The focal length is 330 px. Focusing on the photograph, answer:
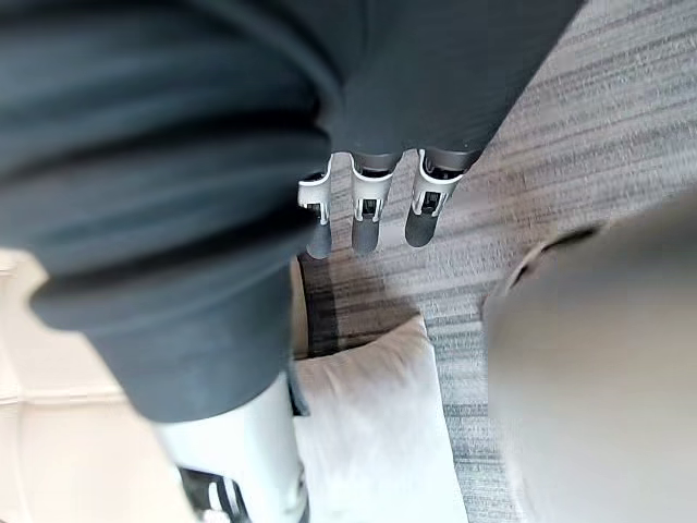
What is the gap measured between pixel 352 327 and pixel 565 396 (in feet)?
1.70

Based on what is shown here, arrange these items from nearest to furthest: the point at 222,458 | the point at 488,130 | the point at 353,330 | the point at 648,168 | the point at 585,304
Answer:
the point at 222,458 < the point at 488,130 < the point at 585,304 < the point at 648,168 < the point at 353,330

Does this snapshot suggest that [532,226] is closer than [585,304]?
No

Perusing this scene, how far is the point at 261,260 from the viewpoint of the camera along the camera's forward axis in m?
0.06

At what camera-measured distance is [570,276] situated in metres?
0.15

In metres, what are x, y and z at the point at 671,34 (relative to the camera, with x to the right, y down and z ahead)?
(0.443, -0.324, 0.423)

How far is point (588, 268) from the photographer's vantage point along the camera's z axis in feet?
0.45

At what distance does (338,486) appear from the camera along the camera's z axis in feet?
1.16

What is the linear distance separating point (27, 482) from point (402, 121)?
658 mm

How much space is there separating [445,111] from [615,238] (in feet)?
0.33

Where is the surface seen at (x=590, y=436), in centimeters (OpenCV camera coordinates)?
(9.5, 6.1, 12.4)

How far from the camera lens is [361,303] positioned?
63.8cm

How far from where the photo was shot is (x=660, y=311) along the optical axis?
0.356 feet

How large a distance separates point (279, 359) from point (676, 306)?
0.12 m

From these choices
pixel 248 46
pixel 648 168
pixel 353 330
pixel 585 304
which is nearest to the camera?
pixel 248 46

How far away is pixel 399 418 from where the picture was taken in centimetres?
43.7

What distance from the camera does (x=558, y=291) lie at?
0.496 ft

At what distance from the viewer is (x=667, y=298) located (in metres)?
0.11

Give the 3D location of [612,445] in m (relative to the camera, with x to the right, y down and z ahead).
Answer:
(0.097, 0.060, 0.117)

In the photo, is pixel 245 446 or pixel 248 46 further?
pixel 245 446

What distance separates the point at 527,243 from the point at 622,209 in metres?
0.12

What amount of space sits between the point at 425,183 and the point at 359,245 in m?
0.06

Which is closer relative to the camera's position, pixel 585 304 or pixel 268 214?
pixel 268 214
